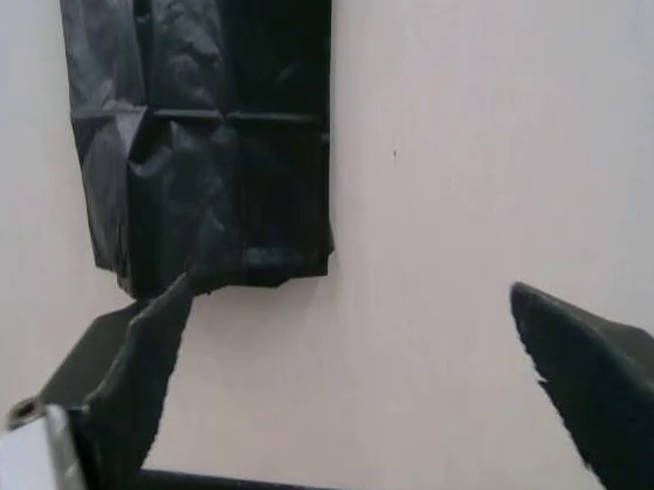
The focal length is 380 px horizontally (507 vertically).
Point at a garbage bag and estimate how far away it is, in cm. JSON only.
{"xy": [200, 96], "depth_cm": 36.9}
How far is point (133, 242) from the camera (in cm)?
37.7
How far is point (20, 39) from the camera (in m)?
0.439
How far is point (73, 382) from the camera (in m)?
0.076
